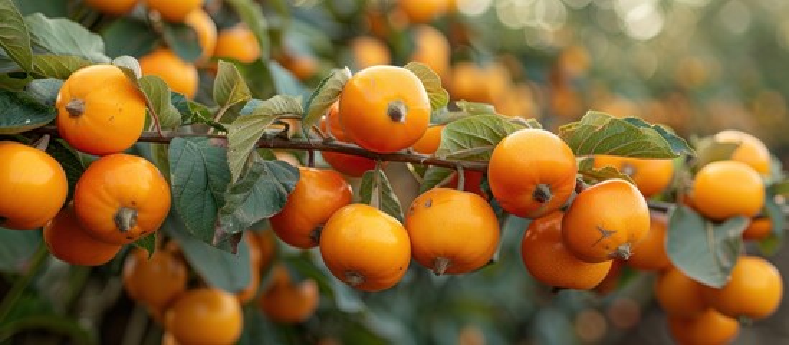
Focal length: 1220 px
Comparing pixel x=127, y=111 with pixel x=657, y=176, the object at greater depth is pixel x=657, y=176.
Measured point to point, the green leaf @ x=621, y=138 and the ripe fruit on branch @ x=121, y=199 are 20.9 centimetres apart.
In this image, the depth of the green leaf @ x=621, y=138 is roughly 52.0 centimetres.
